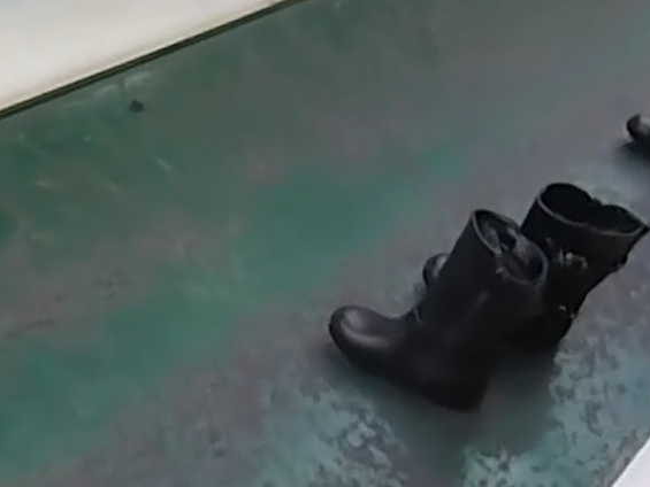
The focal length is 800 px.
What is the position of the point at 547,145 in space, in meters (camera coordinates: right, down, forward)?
(0.324, -0.144, 1.190)

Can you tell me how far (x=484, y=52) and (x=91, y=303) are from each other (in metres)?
0.89

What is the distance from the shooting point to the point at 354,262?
95.6 cm

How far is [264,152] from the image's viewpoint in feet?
3.64

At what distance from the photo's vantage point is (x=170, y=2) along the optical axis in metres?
1.27

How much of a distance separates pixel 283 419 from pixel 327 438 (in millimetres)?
46

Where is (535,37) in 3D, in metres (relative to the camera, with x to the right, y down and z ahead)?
(0.382, -0.375, 1.480)

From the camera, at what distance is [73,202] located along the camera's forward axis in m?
0.96

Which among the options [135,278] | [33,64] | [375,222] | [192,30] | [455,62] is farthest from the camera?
[455,62]

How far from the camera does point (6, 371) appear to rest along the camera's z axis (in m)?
0.76

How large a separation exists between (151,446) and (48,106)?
58.7 centimetres

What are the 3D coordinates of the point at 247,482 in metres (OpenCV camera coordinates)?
(-0.069, 0.215, 0.716)

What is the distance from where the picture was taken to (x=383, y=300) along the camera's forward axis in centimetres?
90.2

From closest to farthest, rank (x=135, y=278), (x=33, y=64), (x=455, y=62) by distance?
(x=135, y=278) → (x=33, y=64) → (x=455, y=62)

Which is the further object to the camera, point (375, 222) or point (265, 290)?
point (375, 222)

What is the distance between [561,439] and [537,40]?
89.4 centimetres

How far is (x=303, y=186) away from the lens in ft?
3.51

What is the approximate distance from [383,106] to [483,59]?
26.6 centimetres

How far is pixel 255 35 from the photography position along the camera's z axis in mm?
1313

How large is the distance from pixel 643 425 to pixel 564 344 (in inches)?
4.70

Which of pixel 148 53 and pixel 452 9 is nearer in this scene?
pixel 148 53

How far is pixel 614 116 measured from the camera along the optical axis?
4.162 ft

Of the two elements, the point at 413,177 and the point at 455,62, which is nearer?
the point at 413,177
